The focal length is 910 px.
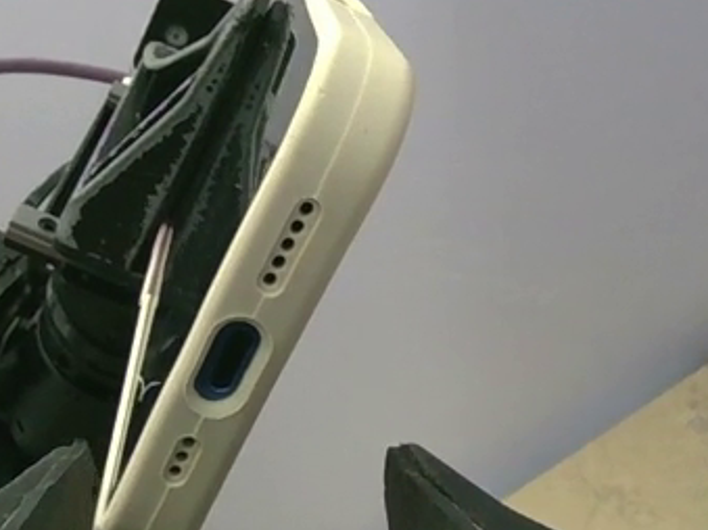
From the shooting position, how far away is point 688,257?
2.764 ft

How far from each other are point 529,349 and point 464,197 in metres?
0.153

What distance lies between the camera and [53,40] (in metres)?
0.665

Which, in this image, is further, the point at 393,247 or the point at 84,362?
the point at 393,247

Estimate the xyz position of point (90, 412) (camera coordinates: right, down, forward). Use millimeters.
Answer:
(-90, 50, 302)

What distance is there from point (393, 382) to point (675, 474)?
0.763ft

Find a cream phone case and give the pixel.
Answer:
[272, 278]

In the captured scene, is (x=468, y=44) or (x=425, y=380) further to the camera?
(x=425, y=380)

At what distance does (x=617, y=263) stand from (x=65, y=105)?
0.489 m

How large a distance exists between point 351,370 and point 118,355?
0.514 m

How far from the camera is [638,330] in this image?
84.7 centimetres

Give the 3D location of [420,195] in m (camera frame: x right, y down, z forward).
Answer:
(0.053, -0.058, 0.766)

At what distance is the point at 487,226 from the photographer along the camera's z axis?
78.7 centimetres

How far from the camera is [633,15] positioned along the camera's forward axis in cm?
77.6

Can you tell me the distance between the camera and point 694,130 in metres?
0.815

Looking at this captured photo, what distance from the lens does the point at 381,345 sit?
2.586 ft

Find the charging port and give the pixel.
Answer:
(228,364)

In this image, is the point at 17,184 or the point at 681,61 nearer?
the point at 17,184

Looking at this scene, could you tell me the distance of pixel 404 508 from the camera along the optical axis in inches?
5.12
